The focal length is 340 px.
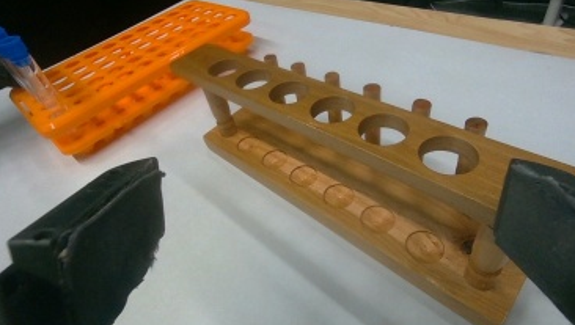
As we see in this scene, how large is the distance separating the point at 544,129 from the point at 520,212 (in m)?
0.217

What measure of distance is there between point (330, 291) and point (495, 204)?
0.108 meters

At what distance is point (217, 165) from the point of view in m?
0.286

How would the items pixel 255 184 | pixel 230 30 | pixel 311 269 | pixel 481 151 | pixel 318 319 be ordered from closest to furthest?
pixel 481 151 → pixel 318 319 → pixel 311 269 → pixel 255 184 → pixel 230 30

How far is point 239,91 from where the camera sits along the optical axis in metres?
0.199

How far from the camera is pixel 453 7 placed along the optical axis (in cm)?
174.7

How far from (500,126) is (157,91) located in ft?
1.030

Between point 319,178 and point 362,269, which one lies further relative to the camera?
point 319,178

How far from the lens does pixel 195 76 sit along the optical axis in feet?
0.729

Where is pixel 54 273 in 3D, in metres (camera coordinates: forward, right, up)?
(0.055, -0.037, -0.018)

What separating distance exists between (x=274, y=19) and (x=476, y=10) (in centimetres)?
165.4

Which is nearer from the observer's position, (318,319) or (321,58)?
(318,319)

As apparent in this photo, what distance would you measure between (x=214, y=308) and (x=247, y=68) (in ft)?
0.481

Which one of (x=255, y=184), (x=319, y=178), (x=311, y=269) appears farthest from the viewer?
(x=255, y=184)

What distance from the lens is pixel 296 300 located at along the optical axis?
195 millimetres

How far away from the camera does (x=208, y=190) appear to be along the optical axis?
0.879 ft

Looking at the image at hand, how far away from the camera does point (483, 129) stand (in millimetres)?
159

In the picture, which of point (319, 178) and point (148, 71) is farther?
point (148, 71)

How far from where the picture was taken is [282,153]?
0.259 meters

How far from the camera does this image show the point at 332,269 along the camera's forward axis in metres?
0.203

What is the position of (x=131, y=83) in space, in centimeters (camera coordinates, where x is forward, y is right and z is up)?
(32.0, -14.7, 7.4)

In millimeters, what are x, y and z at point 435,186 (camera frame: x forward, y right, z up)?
(129, 56, -9)

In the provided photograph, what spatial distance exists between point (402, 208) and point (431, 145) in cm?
6.9
